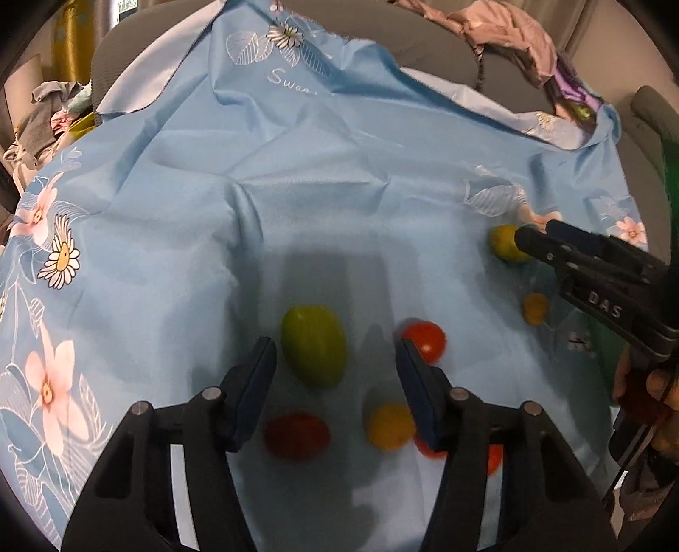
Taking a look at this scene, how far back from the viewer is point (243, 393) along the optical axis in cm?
7.5

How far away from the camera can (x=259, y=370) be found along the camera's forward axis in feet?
0.295

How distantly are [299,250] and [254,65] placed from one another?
323 mm

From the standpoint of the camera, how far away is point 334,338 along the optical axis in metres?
0.122

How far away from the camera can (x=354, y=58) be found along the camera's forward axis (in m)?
0.286

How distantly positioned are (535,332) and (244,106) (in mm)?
381

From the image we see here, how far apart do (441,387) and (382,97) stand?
0.447 m

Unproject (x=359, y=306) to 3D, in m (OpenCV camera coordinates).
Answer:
(0.012, 0.018, 0.162)

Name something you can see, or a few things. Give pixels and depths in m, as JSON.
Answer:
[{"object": "red tomato", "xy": [427, 340], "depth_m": 0.137}, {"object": "blue cloth", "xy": [340, 191], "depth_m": 0.178}, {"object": "big green fruit", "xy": [314, 344], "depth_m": 0.117}]

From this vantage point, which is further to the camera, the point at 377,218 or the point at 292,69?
the point at 292,69

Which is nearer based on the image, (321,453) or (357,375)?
(321,453)

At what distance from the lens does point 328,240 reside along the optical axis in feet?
0.598

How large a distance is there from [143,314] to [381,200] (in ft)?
0.597

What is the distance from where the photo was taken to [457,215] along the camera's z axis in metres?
0.210

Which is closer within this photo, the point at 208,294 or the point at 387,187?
the point at 208,294

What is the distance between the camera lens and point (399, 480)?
110mm

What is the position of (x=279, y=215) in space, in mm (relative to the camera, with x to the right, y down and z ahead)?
(-43, -44, 174)

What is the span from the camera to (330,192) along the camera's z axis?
17.7 cm
